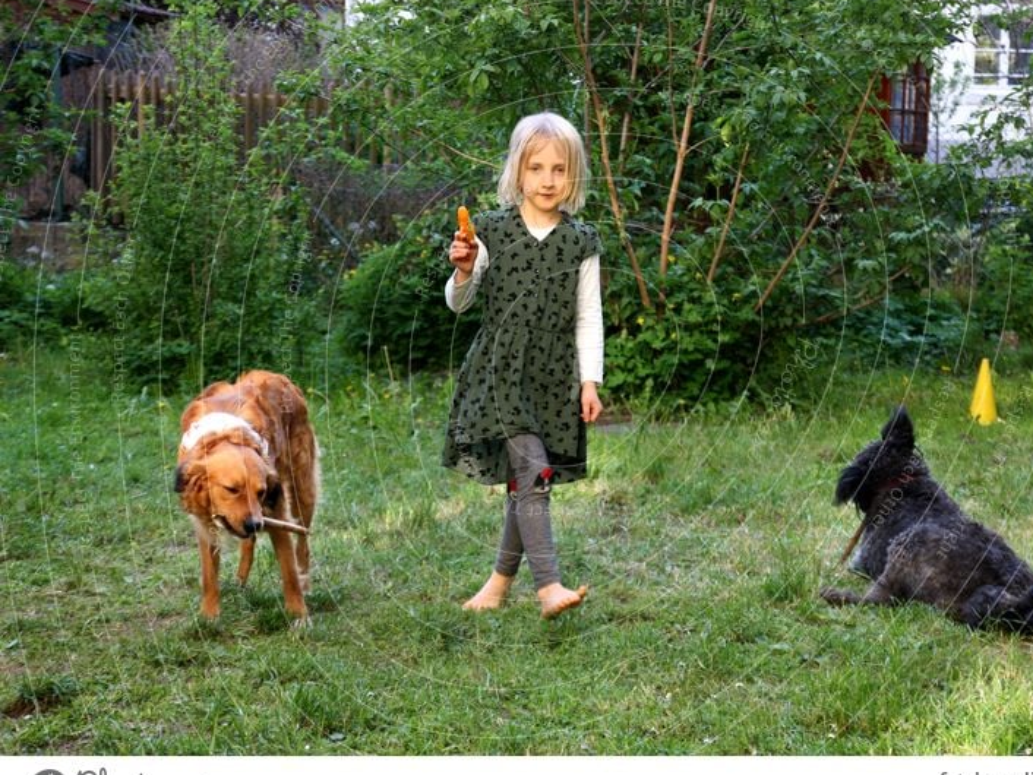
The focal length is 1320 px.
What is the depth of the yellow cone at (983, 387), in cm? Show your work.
Edges: (981, 359), (990, 425)
Actual span ≈ 26.8 cm
Span in pixels = sqrt((990 - 981)^2 + (425 - 359)^2) = 67 px
Distance = focal length * actual span / span in pixels = 1320 * 26.8 / 67 = 528.0 cm
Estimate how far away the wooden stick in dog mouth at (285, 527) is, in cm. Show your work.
Edges: (262, 522), (308, 530)
Actual span ≈ 12.4 cm
Span in pixels = sqrt((308 - 262)^2 + (530 - 522)^2) = 47 px
Distance = focal length * actual span / span in pixels = 1320 * 12.4 / 47 = 348.3 cm
